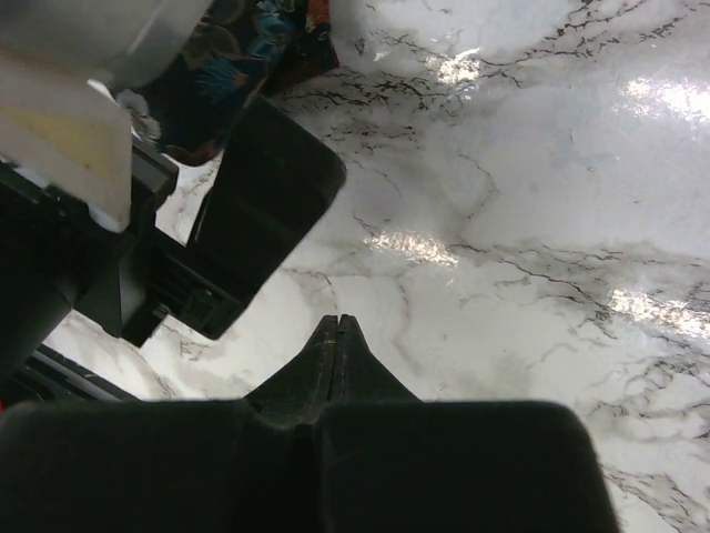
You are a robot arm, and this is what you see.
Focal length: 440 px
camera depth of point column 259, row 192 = 8.5 cm.
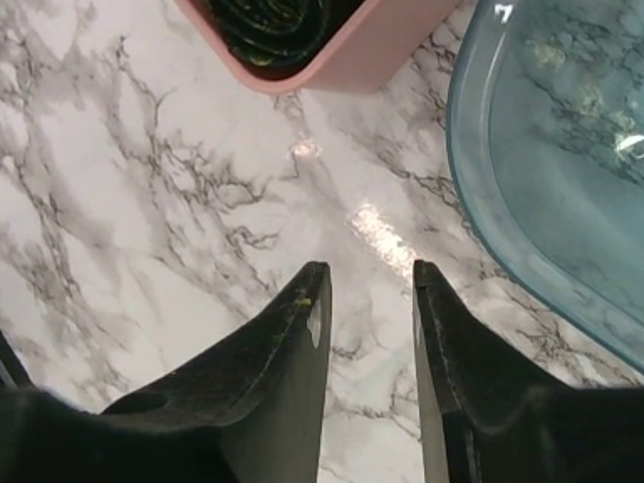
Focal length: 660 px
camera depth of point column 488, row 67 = 23.7 cm.
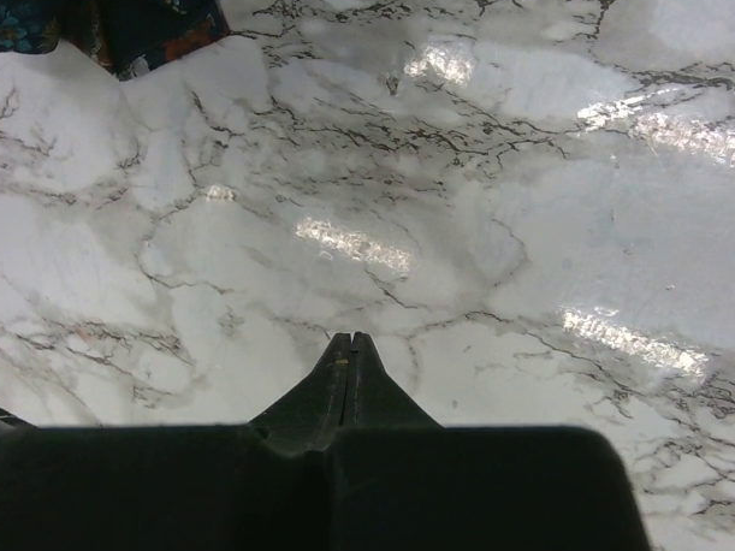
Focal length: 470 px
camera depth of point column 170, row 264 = 24.7 cm.
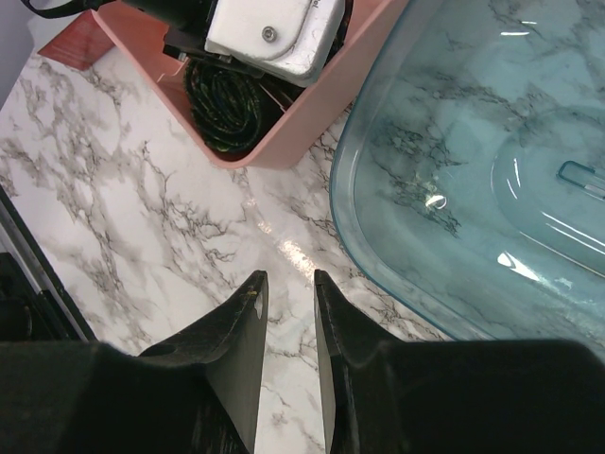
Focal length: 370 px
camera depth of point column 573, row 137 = 26.1 cm.
